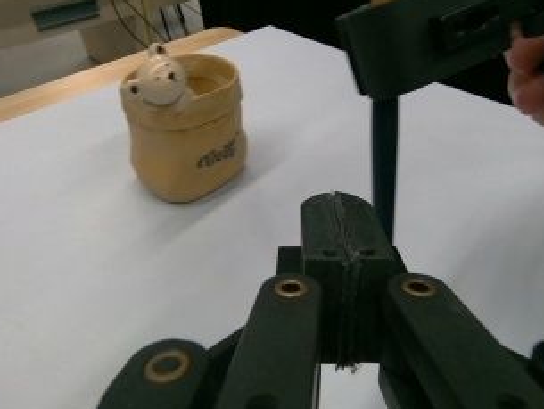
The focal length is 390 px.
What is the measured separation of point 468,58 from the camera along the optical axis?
10.2 centimetres

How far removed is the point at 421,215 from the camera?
0.268 metres

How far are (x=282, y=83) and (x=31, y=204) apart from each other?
0.262 m

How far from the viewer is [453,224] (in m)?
0.260

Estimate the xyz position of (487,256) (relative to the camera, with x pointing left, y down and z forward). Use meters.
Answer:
(-0.138, 0.033, 0.240)

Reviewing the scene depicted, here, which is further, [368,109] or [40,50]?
[40,50]

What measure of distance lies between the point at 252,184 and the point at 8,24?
4.245ft

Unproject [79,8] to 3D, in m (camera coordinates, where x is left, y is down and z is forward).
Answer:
(0.630, -0.644, 1.295)

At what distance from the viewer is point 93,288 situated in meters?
0.230

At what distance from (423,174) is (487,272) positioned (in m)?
0.097

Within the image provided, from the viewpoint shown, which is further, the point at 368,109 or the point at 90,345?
the point at 368,109

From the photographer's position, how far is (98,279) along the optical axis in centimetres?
23.4

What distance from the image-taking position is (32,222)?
270mm

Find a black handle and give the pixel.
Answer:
(382, 159)

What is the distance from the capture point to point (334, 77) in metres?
0.425

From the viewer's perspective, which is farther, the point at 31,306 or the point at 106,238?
the point at 106,238

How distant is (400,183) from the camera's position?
0.293m

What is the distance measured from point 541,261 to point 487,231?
0.118 feet

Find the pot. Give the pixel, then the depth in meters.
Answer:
(184, 136), 0.245 meters
